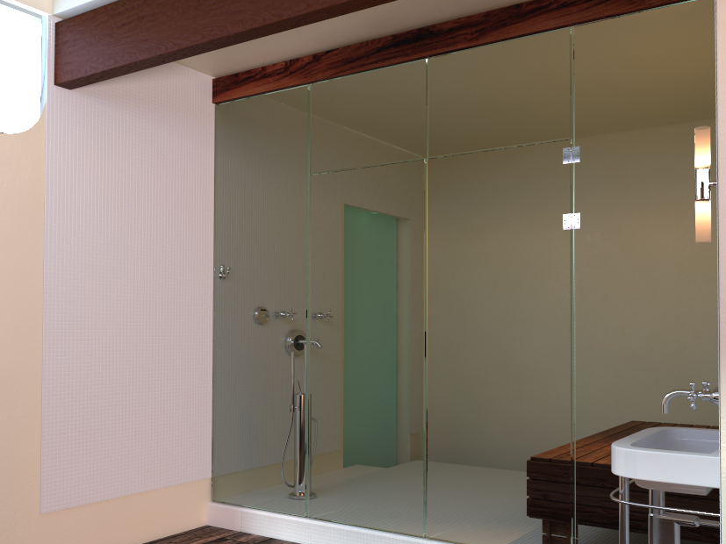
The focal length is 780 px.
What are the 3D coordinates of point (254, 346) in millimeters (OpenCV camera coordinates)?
(-585, 399, 4159)

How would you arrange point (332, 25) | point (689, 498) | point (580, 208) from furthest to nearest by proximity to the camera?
point (332, 25)
point (580, 208)
point (689, 498)

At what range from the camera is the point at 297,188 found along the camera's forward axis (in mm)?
4080

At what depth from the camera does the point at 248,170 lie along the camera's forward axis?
4275mm

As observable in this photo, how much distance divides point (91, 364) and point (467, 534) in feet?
6.29

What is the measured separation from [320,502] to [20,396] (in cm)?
152

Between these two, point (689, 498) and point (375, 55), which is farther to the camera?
point (375, 55)

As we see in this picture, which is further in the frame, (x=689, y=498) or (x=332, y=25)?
(x=332, y=25)

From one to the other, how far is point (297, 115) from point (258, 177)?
0.39 m

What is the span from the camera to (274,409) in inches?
160

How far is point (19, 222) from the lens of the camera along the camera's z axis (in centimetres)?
339

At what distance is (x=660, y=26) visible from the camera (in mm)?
3156

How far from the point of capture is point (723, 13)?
2.03 m

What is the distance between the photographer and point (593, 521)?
3128mm

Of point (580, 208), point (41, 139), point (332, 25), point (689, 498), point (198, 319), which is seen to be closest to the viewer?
point (689, 498)

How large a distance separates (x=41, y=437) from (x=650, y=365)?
2.61 m

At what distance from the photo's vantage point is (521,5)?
348 centimetres

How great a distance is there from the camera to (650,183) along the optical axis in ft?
10.2

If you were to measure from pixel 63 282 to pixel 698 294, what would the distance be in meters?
2.70

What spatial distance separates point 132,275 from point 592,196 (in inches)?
87.2

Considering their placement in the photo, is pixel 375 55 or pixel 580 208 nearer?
pixel 580 208

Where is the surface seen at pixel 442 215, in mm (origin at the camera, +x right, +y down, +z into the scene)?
(362, -258, 3594)

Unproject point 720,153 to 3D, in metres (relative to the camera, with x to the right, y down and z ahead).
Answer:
(0.90, -0.30, 1.99)
